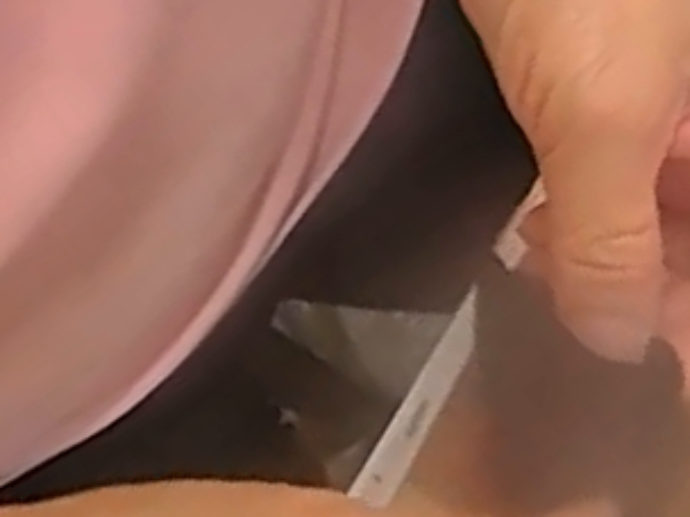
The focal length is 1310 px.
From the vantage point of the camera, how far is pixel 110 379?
0.377 metres

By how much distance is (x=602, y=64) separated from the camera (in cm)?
21.4

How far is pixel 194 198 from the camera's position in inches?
14.68

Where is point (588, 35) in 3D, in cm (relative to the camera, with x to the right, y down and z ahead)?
(4.1, -3.7, 21.6)

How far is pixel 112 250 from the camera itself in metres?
0.351

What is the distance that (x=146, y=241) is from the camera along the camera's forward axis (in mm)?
361

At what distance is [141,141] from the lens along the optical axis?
1.115ft

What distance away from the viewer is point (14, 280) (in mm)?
325

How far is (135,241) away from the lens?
357 mm

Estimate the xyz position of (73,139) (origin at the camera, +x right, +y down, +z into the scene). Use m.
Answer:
(-0.062, -0.028, 0.316)

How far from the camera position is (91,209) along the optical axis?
1.101ft

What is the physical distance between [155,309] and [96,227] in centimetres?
4.7

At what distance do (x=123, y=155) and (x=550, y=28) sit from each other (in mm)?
147

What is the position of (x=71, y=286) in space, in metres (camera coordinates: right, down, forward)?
(-0.068, 0.007, 0.344)
